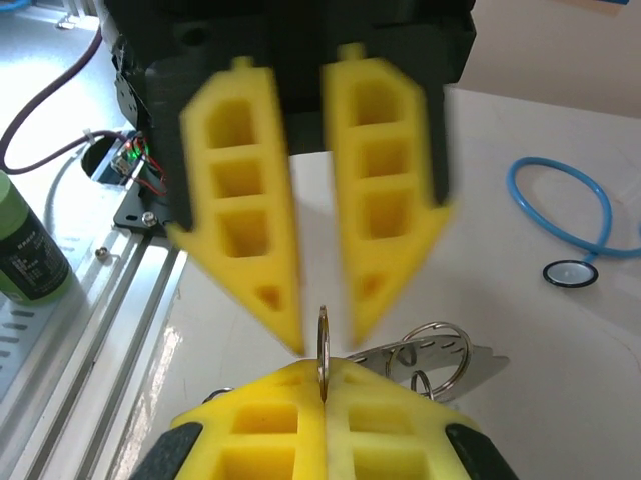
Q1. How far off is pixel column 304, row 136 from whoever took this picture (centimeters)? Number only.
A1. 13.5

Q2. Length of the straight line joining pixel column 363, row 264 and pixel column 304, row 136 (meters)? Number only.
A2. 0.067

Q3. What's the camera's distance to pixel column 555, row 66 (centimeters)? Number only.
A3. 60.4

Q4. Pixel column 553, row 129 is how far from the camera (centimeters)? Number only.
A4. 55.5

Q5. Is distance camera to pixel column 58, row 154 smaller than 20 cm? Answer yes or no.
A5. no

